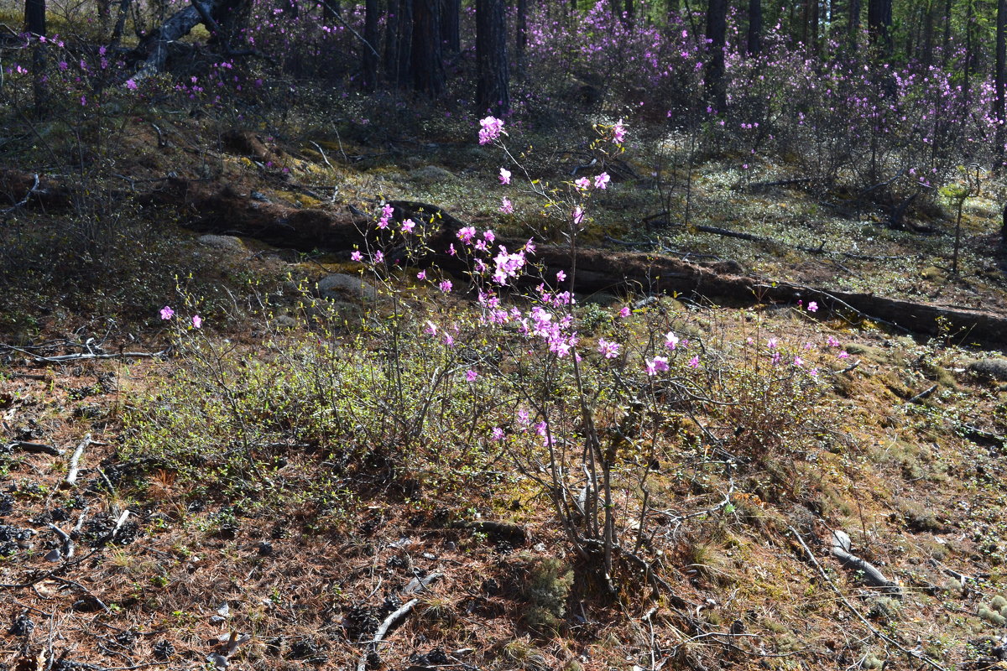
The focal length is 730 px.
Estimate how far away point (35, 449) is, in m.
3.811
